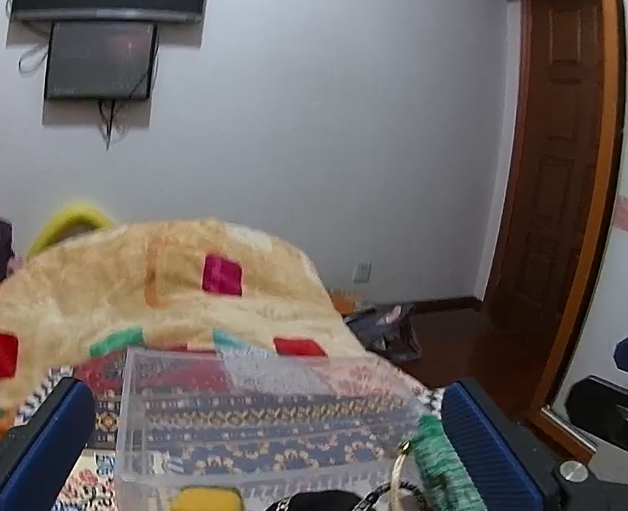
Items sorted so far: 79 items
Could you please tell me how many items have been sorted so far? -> 79 items
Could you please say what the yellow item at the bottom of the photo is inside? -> In the clear plastic container
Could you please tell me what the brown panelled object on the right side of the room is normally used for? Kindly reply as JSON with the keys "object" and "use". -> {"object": "door", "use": "closing off or giving access to a room"}
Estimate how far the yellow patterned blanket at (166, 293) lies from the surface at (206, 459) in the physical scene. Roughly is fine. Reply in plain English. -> That's roughly 49 cm.
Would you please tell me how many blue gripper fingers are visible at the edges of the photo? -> There are two blue gripper fingers visible.
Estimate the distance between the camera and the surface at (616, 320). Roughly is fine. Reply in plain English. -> Maybe 108 cm.
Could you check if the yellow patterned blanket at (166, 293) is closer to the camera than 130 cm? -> yes
